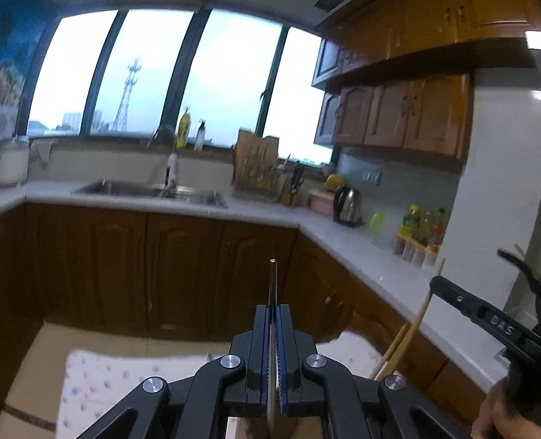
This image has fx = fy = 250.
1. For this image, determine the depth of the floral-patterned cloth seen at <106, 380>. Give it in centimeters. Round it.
About 26 centimeters.
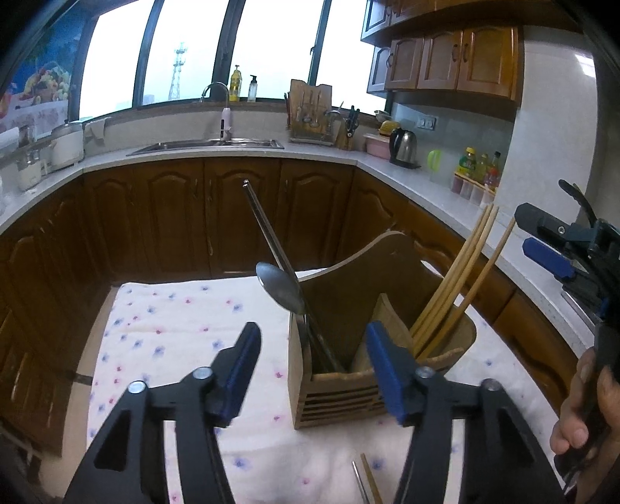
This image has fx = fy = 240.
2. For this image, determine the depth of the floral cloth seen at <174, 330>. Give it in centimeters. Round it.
About 29 centimeters.
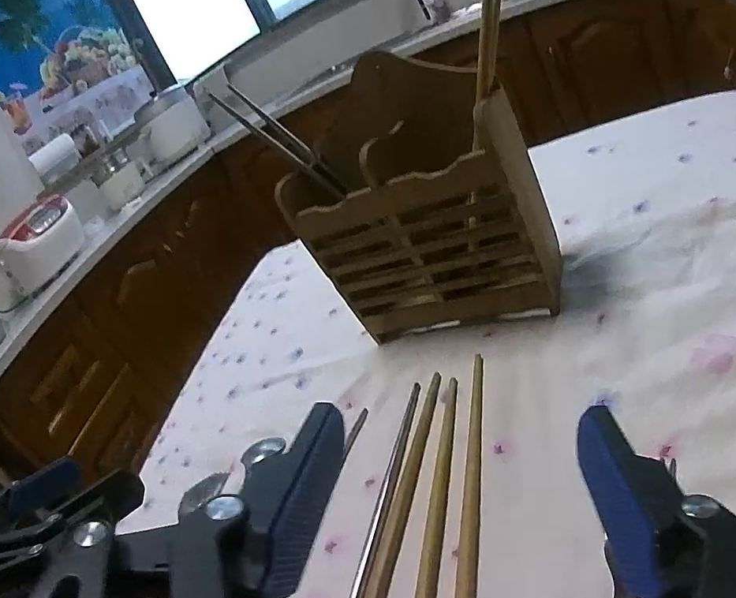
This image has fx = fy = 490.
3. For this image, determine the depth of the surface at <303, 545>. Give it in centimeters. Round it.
About 8 centimeters.
